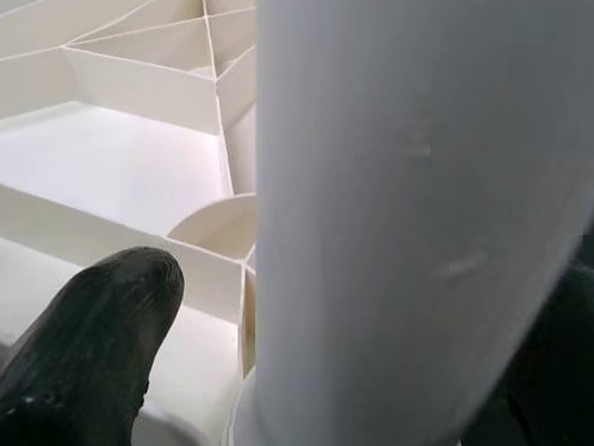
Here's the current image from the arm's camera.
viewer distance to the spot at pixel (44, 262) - 17.1cm.
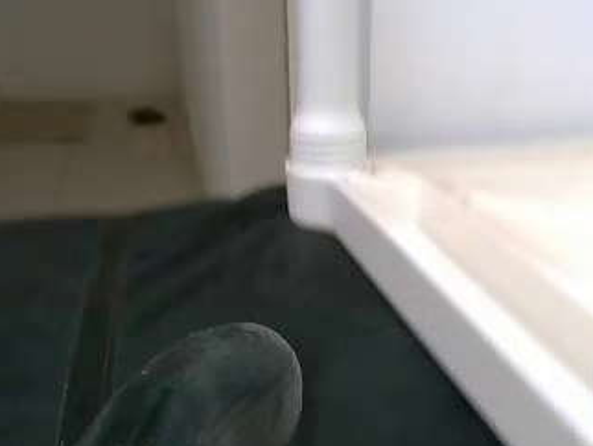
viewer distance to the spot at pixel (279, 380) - 8.9cm.
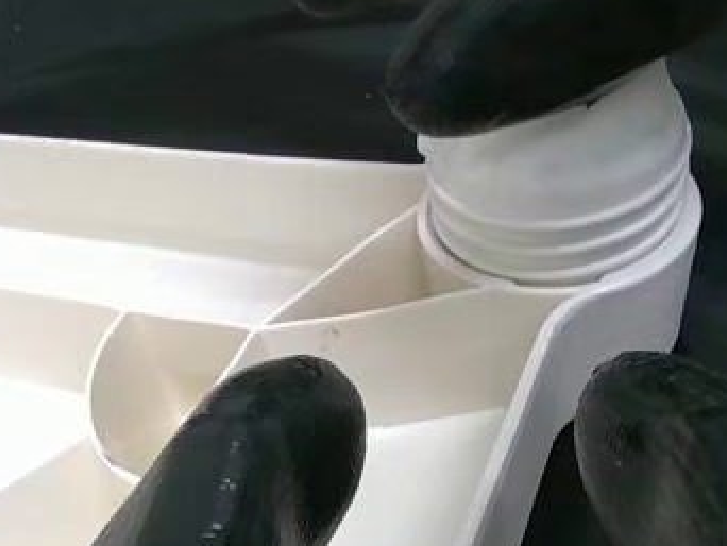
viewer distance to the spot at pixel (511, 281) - 15.7cm.
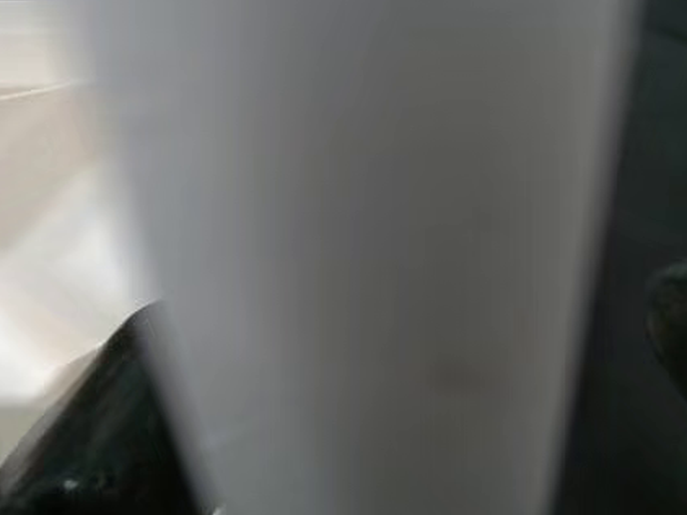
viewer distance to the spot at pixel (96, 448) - 6.4cm.
